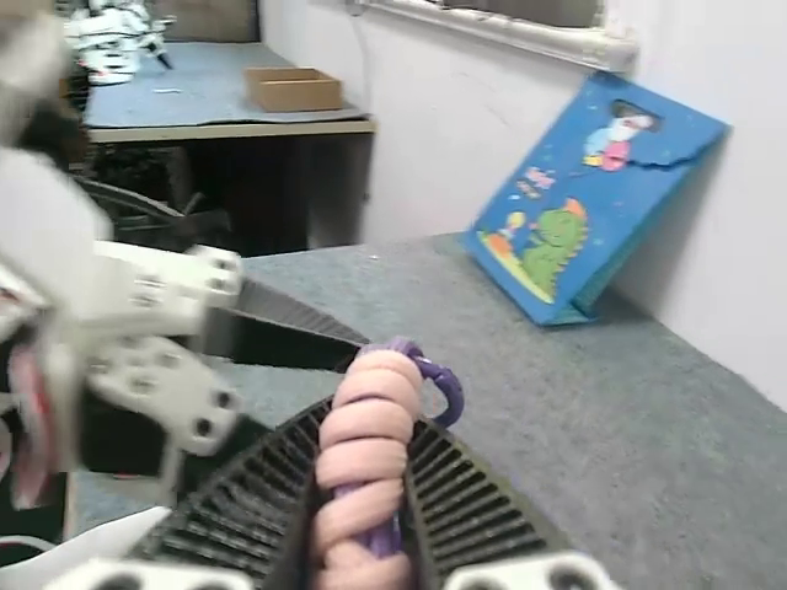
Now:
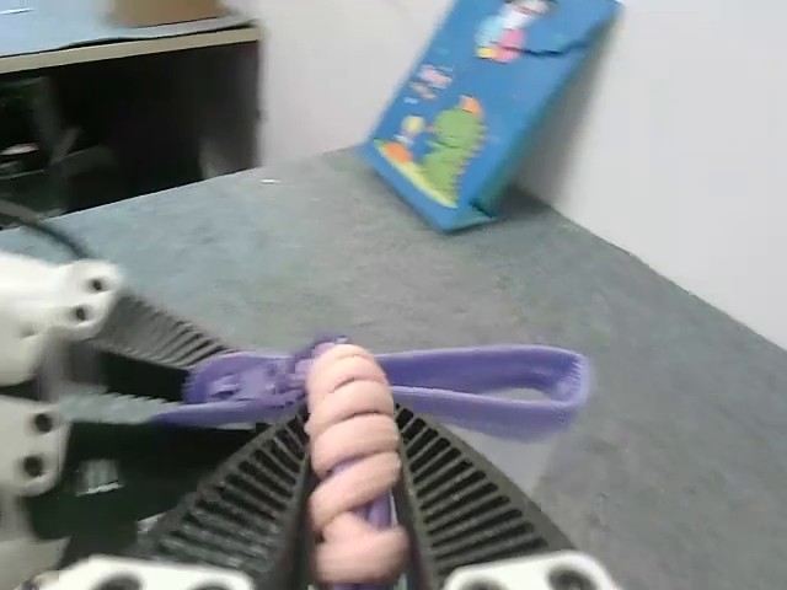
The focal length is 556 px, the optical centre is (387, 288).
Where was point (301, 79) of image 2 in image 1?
[410, 169]
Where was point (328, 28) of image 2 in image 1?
[443, 128]
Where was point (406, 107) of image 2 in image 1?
[510, 203]
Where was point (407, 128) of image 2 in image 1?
[510, 222]
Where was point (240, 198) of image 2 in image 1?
[346, 271]
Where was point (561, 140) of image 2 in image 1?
[669, 251]
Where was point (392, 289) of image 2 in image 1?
[486, 376]
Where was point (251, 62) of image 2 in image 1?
[363, 150]
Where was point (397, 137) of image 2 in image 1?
[500, 230]
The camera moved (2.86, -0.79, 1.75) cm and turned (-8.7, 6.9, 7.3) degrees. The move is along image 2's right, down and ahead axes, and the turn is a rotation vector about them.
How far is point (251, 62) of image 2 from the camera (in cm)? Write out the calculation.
Same point in image 1: (363, 150)
Lens distortion: small
Without the rotation = (363, 150) rotated by (8.7, -6.9, -7.3) degrees = (268, 62)
Disparity in x = 268 - 251 = 17 px
Pixels from centre = 268 - 387 = -119 px
Depth = (focal length × move right - pixels from centre × move ahead) / disparity = (556 × 2.86 - (-119) × 1.75) / 17 = (1590.16 - (-208.25)) / 17 = 1798.41 / 17 = 105.8 cm
